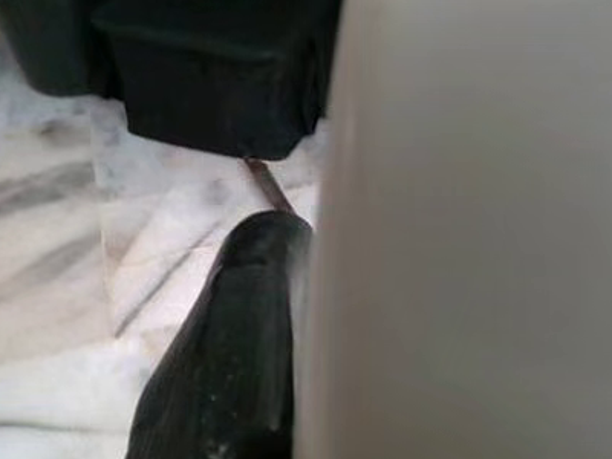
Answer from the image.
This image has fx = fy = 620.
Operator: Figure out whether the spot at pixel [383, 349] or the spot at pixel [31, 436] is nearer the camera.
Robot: the spot at pixel [383, 349]
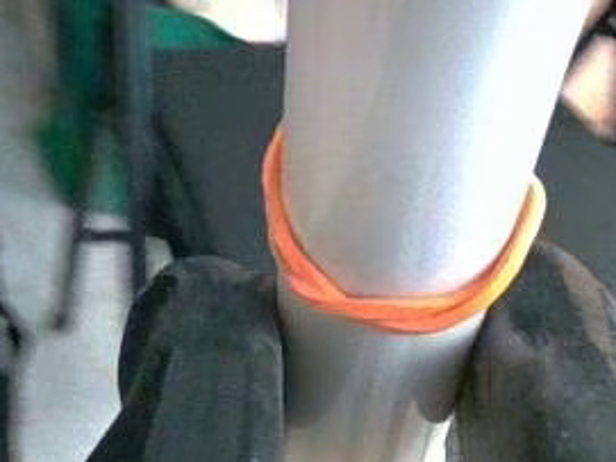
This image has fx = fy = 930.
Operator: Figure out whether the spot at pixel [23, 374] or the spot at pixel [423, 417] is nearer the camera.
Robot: the spot at pixel [423, 417]
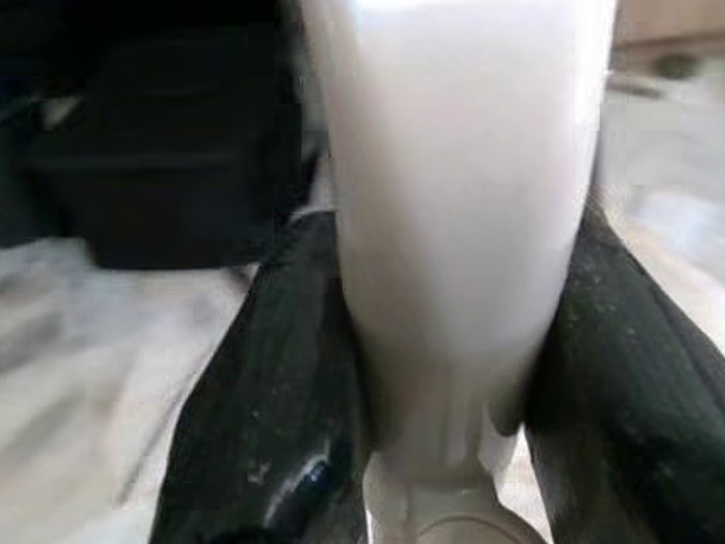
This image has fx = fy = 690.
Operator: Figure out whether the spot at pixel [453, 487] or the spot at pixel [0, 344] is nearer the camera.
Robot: the spot at pixel [453, 487]
